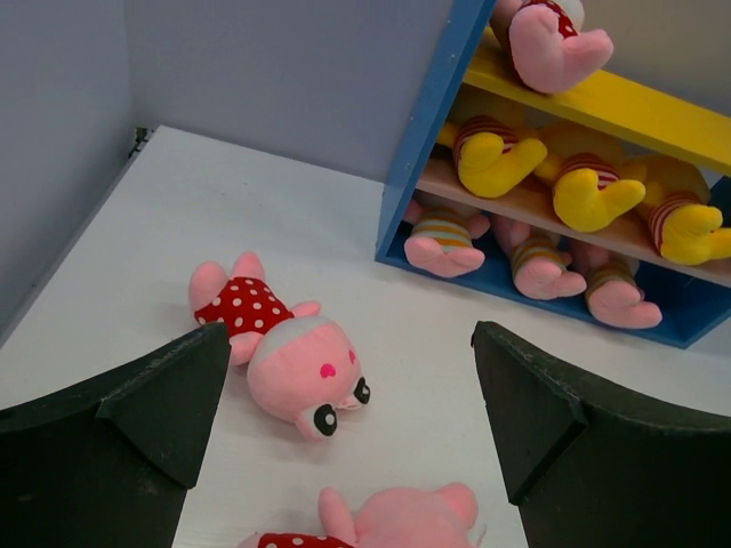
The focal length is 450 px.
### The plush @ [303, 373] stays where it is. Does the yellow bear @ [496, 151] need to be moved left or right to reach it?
left

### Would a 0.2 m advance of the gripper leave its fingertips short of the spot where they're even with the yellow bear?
yep

